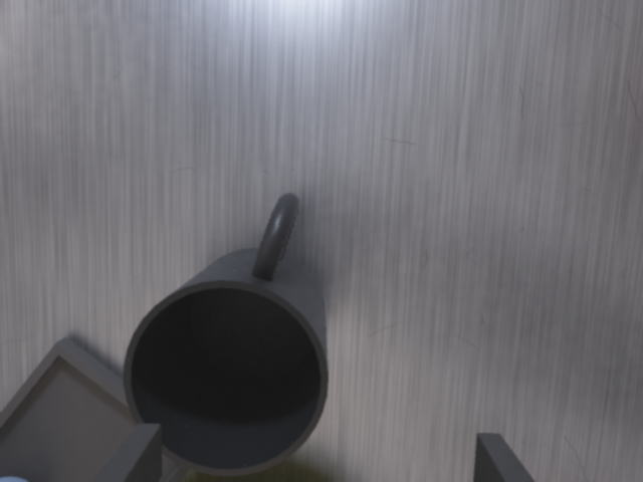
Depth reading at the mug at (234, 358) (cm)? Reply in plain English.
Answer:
Around 27.6 cm.
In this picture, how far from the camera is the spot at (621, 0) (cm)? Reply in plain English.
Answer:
That's 25.6 cm.
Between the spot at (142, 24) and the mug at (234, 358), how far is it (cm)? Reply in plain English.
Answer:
Just about 19.4 cm.
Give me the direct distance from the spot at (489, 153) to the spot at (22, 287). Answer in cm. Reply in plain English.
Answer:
Approximately 28.1 cm.
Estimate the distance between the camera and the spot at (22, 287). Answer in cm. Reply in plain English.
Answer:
Its depth is about 27.4 cm.
